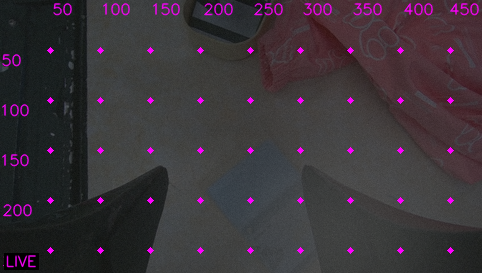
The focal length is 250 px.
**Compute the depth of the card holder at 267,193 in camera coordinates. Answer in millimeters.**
It's about 283 millimetres away.

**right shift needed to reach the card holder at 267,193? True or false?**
True

